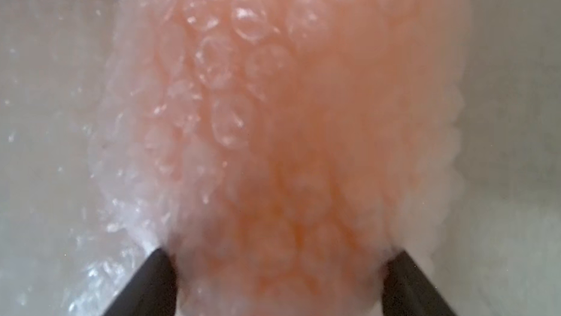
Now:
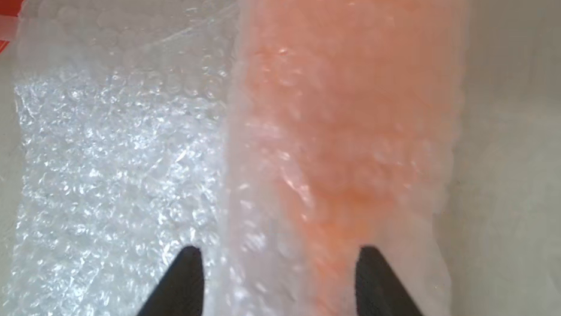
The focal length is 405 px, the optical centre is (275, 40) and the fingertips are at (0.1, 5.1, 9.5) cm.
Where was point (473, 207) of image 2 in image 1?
[528, 186]
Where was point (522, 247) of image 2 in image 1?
out of view
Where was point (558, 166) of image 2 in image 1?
out of view
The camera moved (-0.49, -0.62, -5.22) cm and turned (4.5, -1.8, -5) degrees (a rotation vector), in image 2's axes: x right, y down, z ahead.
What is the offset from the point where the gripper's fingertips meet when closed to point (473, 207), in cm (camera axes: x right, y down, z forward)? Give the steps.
In image 1: (528, 186)
Lens distortion: small
Corrected for the turn = (528, 186) rotated by (-4.5, 1.8, 5) degrees = (539, 250)
Shift in x = 539 - 473 = 66 px
Pixels from centre = 539 - 275 = 264 px
Depth = (focal length · move right - pixels from centre · move ahead) / shift = (405 · (-0.49) - 264 · (-5.22)) / 66 = (-198.45 - (-1378.08)) / 66 = 1179.63 / 66 = 17.9 cm
Right of the camera ≈ 8.8 cm
Down from the camera ≈ 6.9 cm
From the fingertips = (right, down, depth) - fingertips = (8.8, 6.9, 17.9) - (0.1, 5.1, 9.5) = (8.7, 1.8, 8.4) cm
Would closing now pinch that exact spot? no
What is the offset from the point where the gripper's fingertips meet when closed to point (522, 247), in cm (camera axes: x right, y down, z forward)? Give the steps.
In image 1: out of view, so can't triangulate
Estimated depth ≈ 16.8 cm
Right of the camera ≈ 10.3 cm
Down from the camera ≈ 8.1 cm
From the fingertips = (right, down, depth) - fingertips = (10.3, 8.1, 16.8) - (0.1, 5.1, 9.5) = (10.2, 3.0, 7.3) cm
Would closing now pinch that exact spot? no
